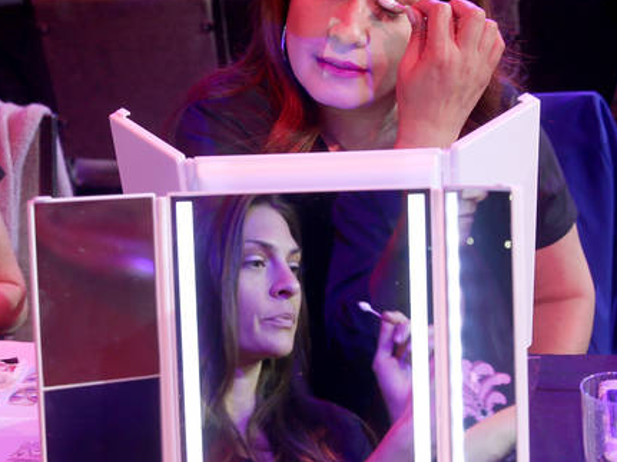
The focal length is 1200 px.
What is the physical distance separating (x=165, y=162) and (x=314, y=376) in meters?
0.26

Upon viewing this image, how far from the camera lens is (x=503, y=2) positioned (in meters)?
3.67

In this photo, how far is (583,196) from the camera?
2.10m

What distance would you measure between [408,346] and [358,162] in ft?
0.59

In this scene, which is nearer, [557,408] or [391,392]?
[391,392]

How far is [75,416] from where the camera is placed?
3.80 ft

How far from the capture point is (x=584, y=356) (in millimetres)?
1690

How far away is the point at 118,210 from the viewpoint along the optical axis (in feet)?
3.78

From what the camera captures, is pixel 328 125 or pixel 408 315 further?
pixel 328 125

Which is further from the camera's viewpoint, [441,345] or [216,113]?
[216,113]

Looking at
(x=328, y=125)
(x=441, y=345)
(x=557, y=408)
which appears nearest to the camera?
(x=441, y=345)

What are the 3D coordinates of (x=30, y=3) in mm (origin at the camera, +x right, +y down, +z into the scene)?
(-864, -707, 3728)

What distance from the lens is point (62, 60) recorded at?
150 inches

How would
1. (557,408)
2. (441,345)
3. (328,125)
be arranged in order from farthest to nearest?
(328,125) > (557,408) > (441,345)

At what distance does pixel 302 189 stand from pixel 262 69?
746 millimetres

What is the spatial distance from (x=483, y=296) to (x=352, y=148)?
70cm

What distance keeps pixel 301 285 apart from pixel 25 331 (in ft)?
3.53

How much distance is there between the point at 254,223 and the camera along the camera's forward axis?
1.14 m

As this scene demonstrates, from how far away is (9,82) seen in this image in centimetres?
438

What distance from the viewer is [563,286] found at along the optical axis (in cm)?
181

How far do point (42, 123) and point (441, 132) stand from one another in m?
0.93

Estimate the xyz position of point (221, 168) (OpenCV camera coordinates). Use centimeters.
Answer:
(-8, -6, 116)

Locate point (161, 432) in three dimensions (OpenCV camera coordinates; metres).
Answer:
(-0.15, 0.20, 1.17)
